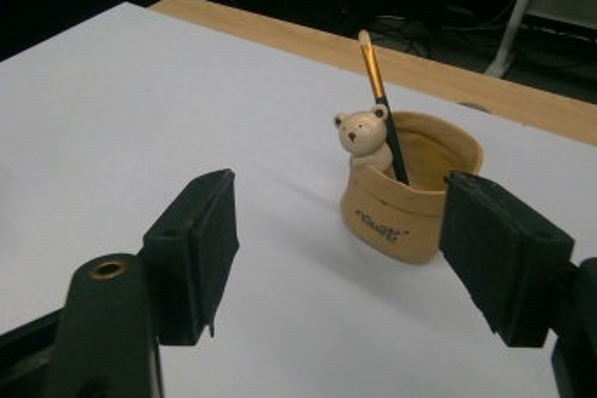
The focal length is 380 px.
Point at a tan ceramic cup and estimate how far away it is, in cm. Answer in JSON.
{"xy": [390, 211], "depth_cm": 22.9}
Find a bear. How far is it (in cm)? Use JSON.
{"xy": [362, 126], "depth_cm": 21.1}
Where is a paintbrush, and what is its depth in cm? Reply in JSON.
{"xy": [368, 49], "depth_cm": 24.2}
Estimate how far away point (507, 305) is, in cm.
7.7
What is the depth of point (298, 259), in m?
0.275
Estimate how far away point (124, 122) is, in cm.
39.4
